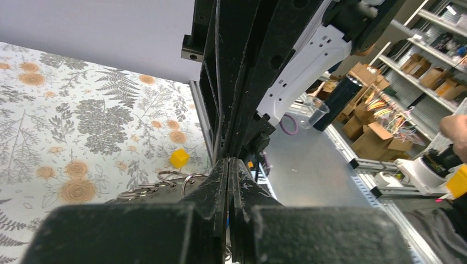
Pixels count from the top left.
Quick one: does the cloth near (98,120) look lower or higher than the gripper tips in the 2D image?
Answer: higher
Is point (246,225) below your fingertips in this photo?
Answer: yes
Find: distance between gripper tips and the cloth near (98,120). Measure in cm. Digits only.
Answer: 41.1
